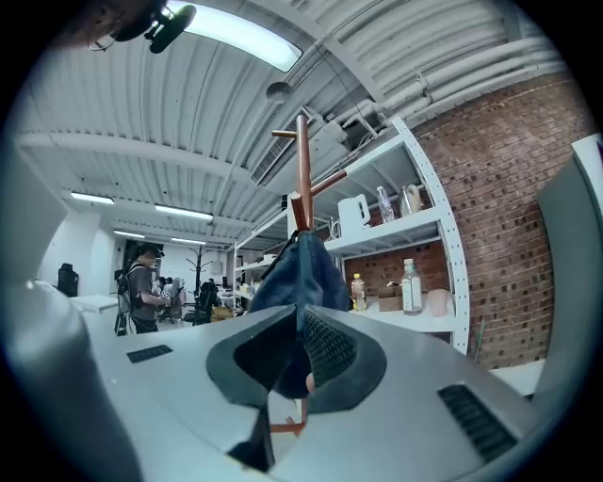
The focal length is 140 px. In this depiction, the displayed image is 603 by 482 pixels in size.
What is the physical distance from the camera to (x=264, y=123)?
129.7 cm

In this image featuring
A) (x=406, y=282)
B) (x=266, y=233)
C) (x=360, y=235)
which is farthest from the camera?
(x=266, y=233)

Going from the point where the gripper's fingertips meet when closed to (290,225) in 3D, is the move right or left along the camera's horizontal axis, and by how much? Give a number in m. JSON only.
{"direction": "left", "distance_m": 0.084}

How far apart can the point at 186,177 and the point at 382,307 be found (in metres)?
3.04

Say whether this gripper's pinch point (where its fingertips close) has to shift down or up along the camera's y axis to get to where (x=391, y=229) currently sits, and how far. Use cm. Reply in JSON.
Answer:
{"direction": "up", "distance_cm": 9.3}

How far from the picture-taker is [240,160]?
177.4cm

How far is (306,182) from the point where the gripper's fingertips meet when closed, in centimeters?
26.1

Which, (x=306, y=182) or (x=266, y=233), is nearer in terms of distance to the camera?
(x=306, y=182)

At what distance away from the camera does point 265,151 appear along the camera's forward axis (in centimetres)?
172.5

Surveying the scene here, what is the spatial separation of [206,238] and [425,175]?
585.6 cm

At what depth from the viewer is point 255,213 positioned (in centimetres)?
347.9

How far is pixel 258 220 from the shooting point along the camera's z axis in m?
3.49

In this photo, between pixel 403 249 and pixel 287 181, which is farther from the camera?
pixel 287 181

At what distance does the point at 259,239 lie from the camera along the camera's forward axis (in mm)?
2061

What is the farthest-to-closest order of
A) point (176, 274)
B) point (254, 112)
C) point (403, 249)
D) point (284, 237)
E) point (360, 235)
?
point (176, 274), point (284, 237), point (254, 112), point (403, 249), point (360, 235)

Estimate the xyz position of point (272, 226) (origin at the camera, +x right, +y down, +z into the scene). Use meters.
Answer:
(-0.327, -0.137, 1.588)

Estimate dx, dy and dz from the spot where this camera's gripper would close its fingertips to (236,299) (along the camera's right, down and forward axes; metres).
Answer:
(-1.412, 1.298, 2.722)

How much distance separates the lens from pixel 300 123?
0.36 metres

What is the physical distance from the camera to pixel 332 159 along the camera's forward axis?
1521 millimetres

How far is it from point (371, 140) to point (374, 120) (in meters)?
0.22

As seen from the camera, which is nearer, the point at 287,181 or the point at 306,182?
the point at 306,182

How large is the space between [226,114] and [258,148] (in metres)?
0.60

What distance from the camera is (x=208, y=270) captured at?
5.07 meters

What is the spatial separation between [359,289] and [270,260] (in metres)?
0.95

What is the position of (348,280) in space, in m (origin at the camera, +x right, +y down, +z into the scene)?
(0.477, 0.428, 1.388)

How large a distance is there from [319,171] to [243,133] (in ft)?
3.49

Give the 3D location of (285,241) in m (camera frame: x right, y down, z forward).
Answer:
(-0.262, 0.051, 2.364)
